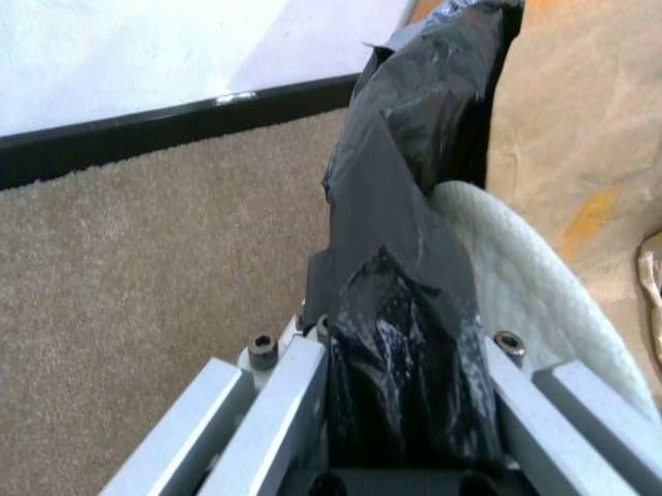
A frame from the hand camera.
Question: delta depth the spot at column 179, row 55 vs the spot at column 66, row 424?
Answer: My estimate is 61 mm.

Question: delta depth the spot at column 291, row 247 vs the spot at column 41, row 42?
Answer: My estimate is 158 mm.

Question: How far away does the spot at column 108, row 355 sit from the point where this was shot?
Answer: The camera is 345 mm from the spot at column 108, row 355.

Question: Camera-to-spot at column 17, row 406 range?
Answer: The depth is 308 mm.

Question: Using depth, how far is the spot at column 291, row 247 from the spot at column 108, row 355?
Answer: It comes to 228 mm.

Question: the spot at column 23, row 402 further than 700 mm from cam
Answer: Nope.

